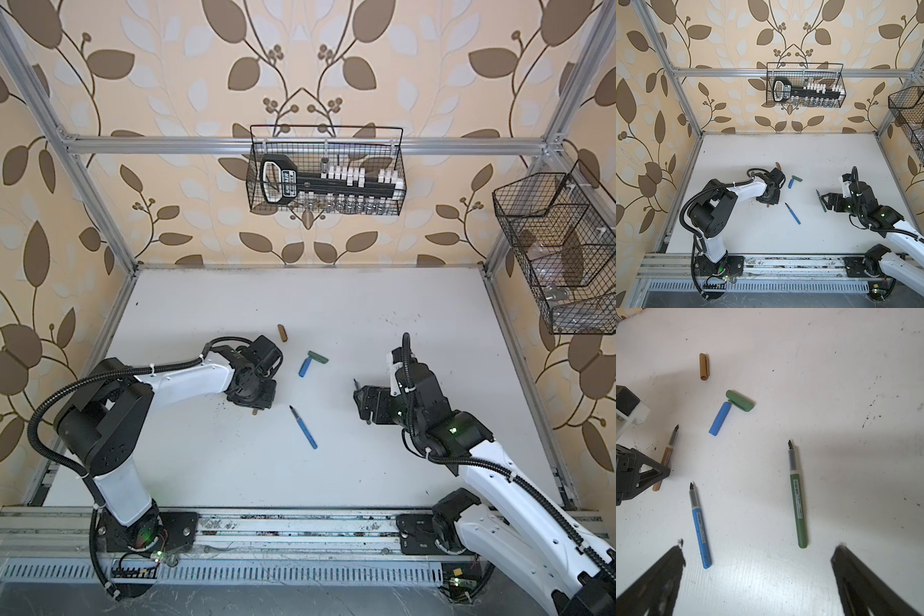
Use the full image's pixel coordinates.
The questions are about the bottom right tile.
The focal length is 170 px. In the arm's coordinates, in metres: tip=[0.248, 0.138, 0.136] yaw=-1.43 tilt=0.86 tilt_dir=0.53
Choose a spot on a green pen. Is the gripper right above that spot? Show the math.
Green pen: pixel (797, 499)
Spot straight below the gripper: (797, 535)
Error right in the image ≈ 0.003 m
Error up in the image ≈ 0.037 m
Image right, in the arm's axes = (cos(yaw), sin(yaw)) = (cos(-1.43), sin(-1.43)) = (0.140, -0.990)
Image up, in the arm's axes = (-sin(yaw), cos(yaw)) = (0.990, 0.140)
Move = error right × image right + error up × image up = 0.003 × (0.140, -0.990) + 0.037 × (0.990, 0.140) = (0.037, 0.002) m
New position = tip + move = (0.248, 0.138) + (0.037, 0.002) = (0.285, 0.140) m
Length of the move = √(0.037² + 0.002²) = 0.037 m
Lined up (within 0.02 m)? 0.037 ≥ 0.02, so no
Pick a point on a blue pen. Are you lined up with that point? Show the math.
Blue pen: pixel (700, 524)
Spot straight below the gripper: (797, 535)
Error right in the image ≈ -0.145 m
Error up in the image ≈ 0.010 m
Image right, in the arm's axes = (cos(yaw), sin(yaw)) = (cos(-1.43), sin(-1.43)) = (0.140, -0.990)
Image up, in the arm's axes = (-sin(yaw), cos(yaw)) = (0.990, 0.140)
Move = error right × image right + error up × image up = -0.145 × (0.140, -0.990) + 0.010 × (0.990, 0.140) = (-0.010, 0.145) m
New position = tip + move = (0.248, 0.138) + (-0.010, 0.145) = (0.238, 0.283) m
Length of the move = √((-0.010)² + 0.145²) = 0.145 m
Lined up (within 0.02 m)? 0.145 ≥ 0.02, so no
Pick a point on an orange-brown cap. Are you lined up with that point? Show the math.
Orange-brown cap: pixel (704, 366)
Spot straight below the gripper: (797, 535)
Error right in the image ≈ -0.160 m
Error up in the image ≈ 0.286 m
Image right, in the arm's axes = (cos(yaw), sin(yaw)) = (cos(-1.43), sin(-1.43)) = (0.140, -0.990)
Image up, in the arm's axes = (-sin(yaw), cos(yaw)) = (0.990, 0.140)
Move = error right × image right + error up × image up = -0.160 × (0.140, -0.990) + 0.286 × (0.990, 0.140) = (0.261, 0.198) m
New position = tip + move = (0.248, 0.138) + (0.261, 0.198) = (0.509, 0.336) m
Length of the move = √(0.261² + 0.198²) = 0.328 m
Lined up (within 0.02 m)? 0.328 ≥ 0.02, so no
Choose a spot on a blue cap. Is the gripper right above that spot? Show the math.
Blue cap: pixel (719, 419)
Spot straight below the gripper: (797, 535)
Error right in the image ≈ -0.118 m
Error up in the image ≈ 0.166 m
Image right, in the arm's axes = (cos(yaw), sin(yaw)) = (cos(-1.43), sin(-1.43)) = (0.140, -0.990)
Image up, in the arm's axes = (-sin(yaw), cos(yaw)) = (0.990, 0.140)
Move = error right × image right + error up × image up = -0.118 × (0.140, -0.990) + 0.166 × (0.990, 0.140) = (0.148, 0.140) m
New position = tip + move = (0.248, 0.138) + (0.148, 0.140) = (0.396, 0.278) m
Length of the move = √(0.148² + 0.140²) = 0.204 m
Lined up (within 0.02 m)? 0.204 ≥ 0.02, so no
